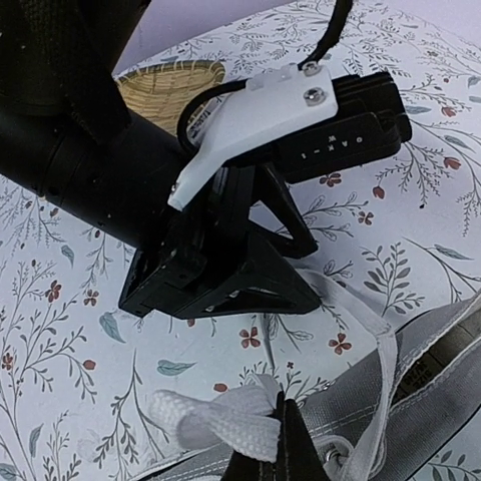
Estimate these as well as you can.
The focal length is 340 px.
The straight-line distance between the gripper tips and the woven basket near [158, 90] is 37.9 centimetres.
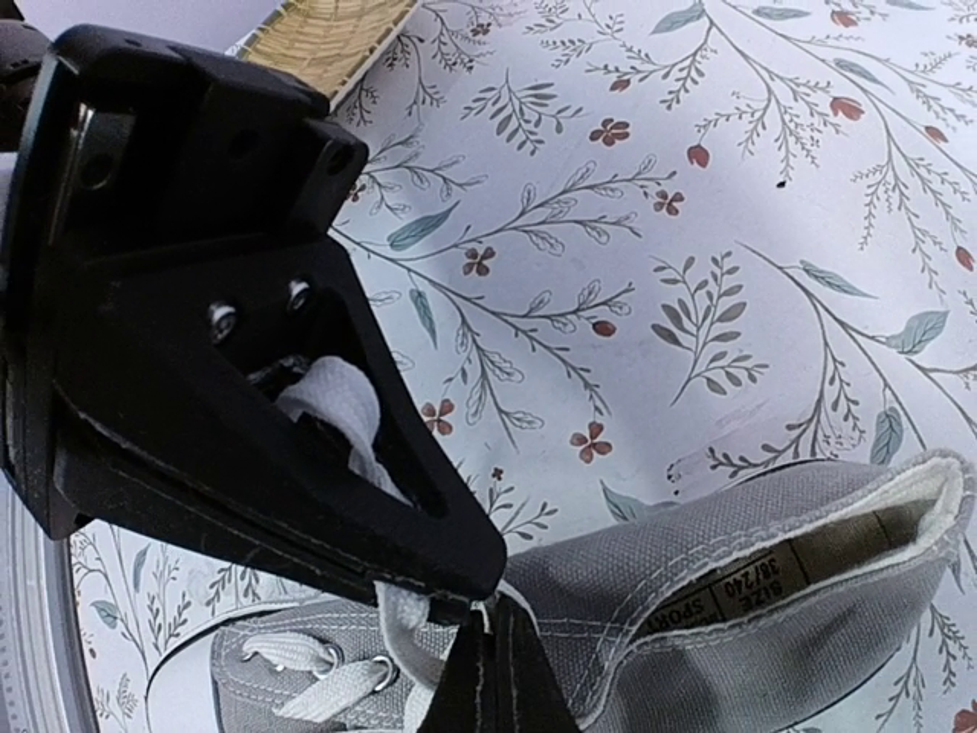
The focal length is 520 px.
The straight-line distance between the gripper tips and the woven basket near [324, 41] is 37.3 centimetres.
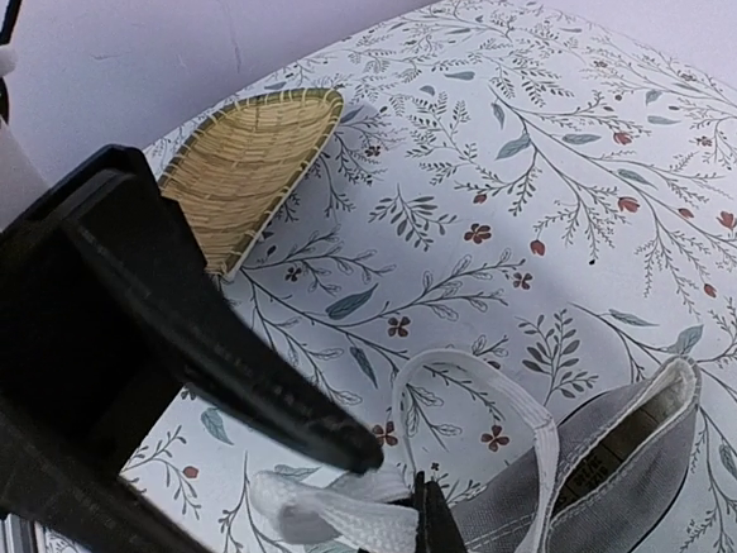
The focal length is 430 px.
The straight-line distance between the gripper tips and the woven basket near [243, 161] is 35.2 centimetres.
